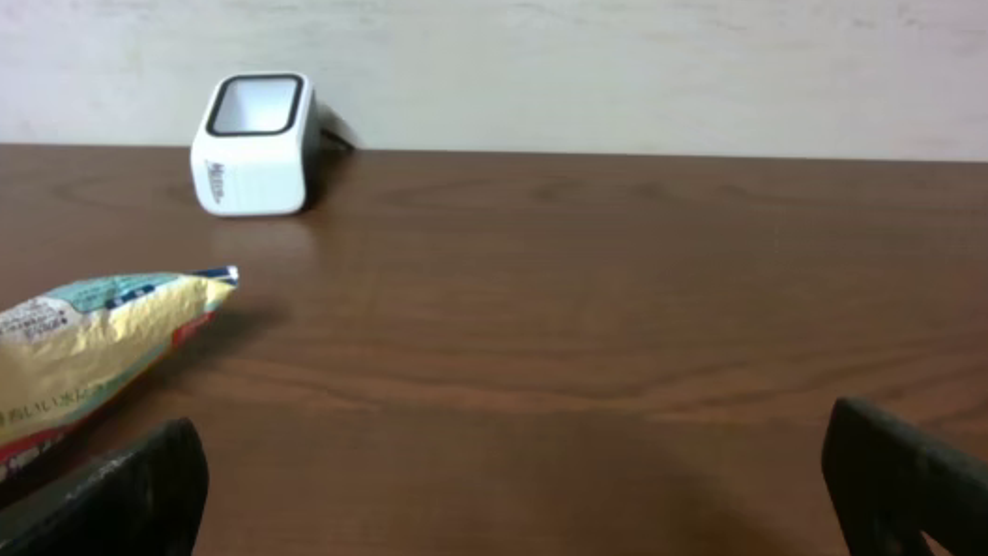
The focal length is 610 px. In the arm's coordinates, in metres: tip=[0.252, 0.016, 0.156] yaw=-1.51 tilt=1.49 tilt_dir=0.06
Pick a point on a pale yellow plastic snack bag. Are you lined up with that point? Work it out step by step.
Pale yellow plastic snack bag: at (10, 379)
Where the gripper would land, going straight down: below the image
Error right in the image ≈ -0.204 m
Error up in the image ≈ 0.124 m
Image right, in the arm's axes = (cos(yaw), sin(yaw)) = (cos(-1.51), sin(-1.51)) = (0.061, -0.998)
Image up, in the arm's axes = (-sin(yaw), cos(yaw)) = (0.998, 0.061)
Move = error right × image right + error up × image up = -0.204 × (0.061, -0.998) + 0.124 × (0.998, 0.061) = (0.111, 0.211) m
New position = tip + move = (0.252, 0.016) + (0.111, 0.211) = (0.363, 0.227) m
Distance to move = √(0.111² + 0.211²) = 0.238 m
Lined up (within 0.02 m)? 0.238 ≥ 0.02, so no
